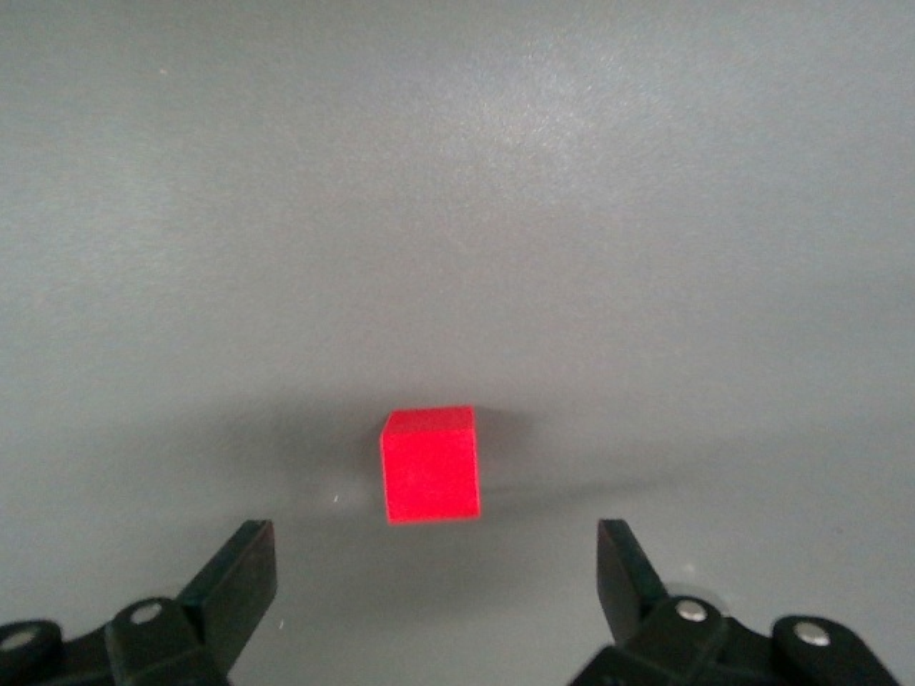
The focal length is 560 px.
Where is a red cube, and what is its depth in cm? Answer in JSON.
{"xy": [426, 443], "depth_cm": 19.2}
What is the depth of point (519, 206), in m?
0.23
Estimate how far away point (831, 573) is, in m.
0.25
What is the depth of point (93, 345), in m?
0.23
